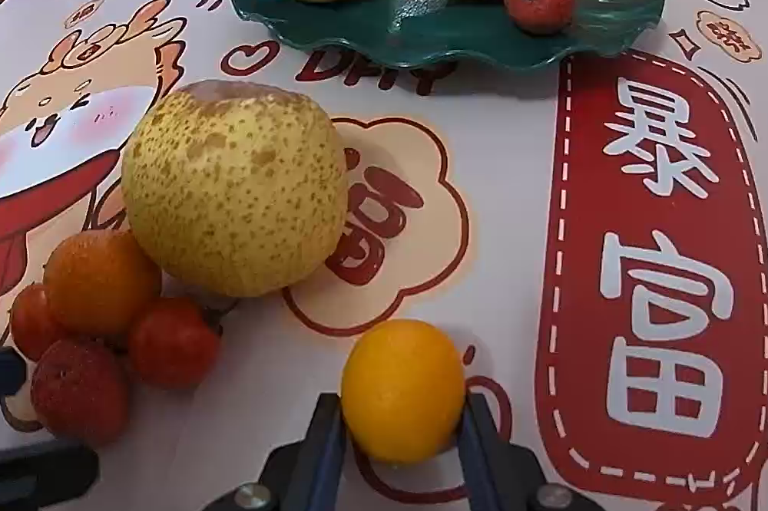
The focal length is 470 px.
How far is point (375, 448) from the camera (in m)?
0.11
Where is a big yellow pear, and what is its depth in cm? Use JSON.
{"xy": [238, 186], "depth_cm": 10.3}
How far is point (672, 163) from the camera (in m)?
0.17
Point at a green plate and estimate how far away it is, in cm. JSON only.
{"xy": [614, 11], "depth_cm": 18.7}
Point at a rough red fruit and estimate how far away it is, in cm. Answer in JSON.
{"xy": [78, 389], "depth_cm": 11.3}
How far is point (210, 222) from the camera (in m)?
0.10
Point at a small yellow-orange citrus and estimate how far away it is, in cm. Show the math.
Position in the image: (402, 389)
Edge pixels: (388, 464), (416, 320)
Size in the image = sqrt((416 - 388)^2 + (464 - 320)^2) = 147 px
True size ≈ 3.6 cm
Depth = focal length * true size / size in the image = 470 * 3.6 / 147 = 11.5 cm
